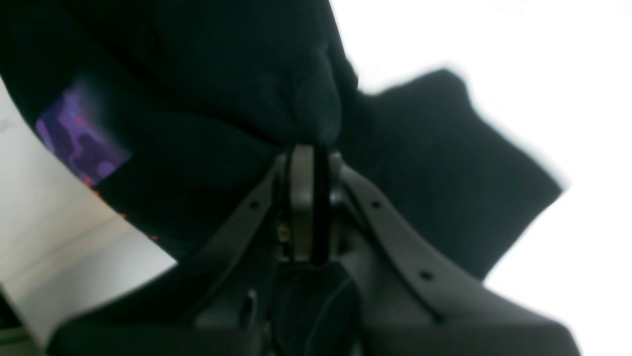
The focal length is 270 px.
A string stretched from point (x=602, y=317) to point (x=7, y=187) would measure 23.0 in.
The camera's distance to point (x=602, y=317) comes out to 10.3 in.
The camera is separated from point (x=68, y=230) by 9.4 in.
Point (x=411, y=22) and point (x=68, y=230) sit about 16.3 in from each other.
From the camera's viewpoint, the closer of point (x=35, y=188) and point (x=574, y=151) is point (x=35, y=188).
From the lens, point (x=411, y=22) is about 12.6 in away.
From where the picture was taken, point (x=600, y=274) is about 10.6 in away.
